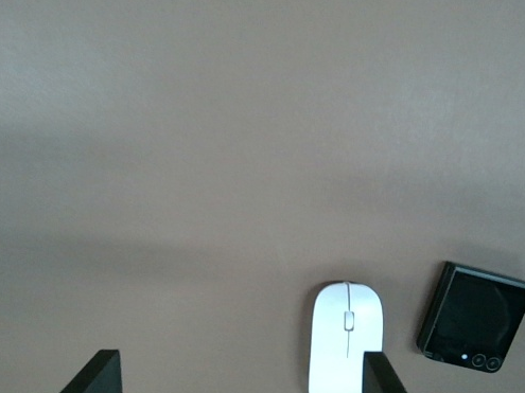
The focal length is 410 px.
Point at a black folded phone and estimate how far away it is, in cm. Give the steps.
Position in the image: (475, 319)
Edges: (456, 365), (491, 273)
Apparent size = sqrt((491 - 456)**2 + (365 - 273)**2) = 98 px
Actual size ~ 8.5 cm
Distance = focal length * actual size / apparent size = 410 * 8.5 / 98 = 35.6 cm
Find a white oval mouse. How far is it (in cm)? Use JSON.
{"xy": [346, 344], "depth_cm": 32.5}
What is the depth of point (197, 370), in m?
0.35
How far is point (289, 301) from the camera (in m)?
0.34
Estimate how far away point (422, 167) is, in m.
0.32
